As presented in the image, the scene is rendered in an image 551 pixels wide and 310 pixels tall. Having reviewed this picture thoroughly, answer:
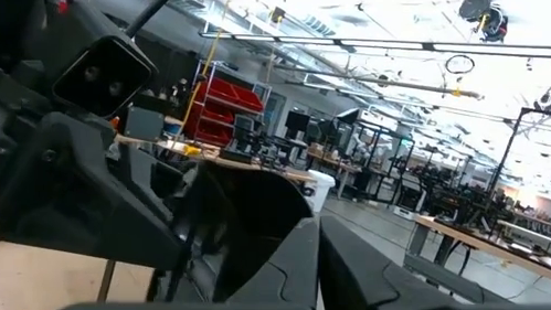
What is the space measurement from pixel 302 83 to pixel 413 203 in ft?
7.949

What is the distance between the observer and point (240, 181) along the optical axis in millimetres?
145

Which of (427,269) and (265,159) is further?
(265,159)

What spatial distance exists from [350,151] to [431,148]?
1147 mm

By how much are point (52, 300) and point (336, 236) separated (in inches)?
18.03

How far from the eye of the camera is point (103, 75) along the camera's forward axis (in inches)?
8.15

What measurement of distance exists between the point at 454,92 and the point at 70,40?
529.1 centimetres

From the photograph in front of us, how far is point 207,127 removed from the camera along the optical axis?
11.795 feet

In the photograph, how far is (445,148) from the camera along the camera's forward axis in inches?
198.08

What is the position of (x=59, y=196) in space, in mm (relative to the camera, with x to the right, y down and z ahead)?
(-98, 19, 161)

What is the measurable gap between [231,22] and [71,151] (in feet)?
17.346

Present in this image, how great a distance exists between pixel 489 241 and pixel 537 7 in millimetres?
2497

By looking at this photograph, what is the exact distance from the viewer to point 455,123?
4941mm

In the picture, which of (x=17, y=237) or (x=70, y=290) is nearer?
(x=17, y=237)

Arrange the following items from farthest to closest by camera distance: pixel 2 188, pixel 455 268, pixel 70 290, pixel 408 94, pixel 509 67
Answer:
pixel 408 94, pixel 509 67, pixel 455 268, pixel 70 290, pixel 2 188

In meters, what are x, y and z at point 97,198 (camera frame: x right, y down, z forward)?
(-0.078, 0.019, 0.157)

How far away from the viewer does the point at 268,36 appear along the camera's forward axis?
5201 millimetres

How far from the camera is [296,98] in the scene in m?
5.441

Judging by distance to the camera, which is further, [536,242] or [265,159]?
[265,159]

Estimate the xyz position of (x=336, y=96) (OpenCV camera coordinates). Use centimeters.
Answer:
(93.2, -89.2, 550.5)

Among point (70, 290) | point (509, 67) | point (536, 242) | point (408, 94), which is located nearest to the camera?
point (70, 290)

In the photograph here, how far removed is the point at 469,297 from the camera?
223.9cm

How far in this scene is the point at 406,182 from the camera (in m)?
5.217
